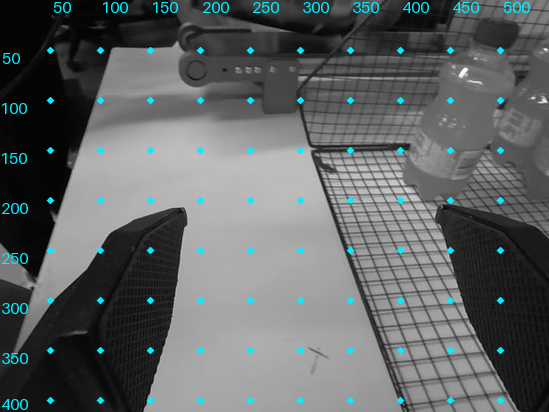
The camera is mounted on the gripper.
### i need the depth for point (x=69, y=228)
30.5 cm or so.

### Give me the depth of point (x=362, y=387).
22.4 cm, roughly.

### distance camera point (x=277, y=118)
Approximately 45.5 cm.

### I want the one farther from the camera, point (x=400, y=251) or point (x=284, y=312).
Point (x=400, y=251) is further away.

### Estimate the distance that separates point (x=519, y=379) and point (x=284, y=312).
approx 19.7 cm

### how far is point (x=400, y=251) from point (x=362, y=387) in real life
approx 12.1 cm

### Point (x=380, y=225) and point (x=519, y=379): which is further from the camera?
I'd go with point (x=380, y=225).

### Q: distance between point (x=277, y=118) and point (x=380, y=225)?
~20.1 cm

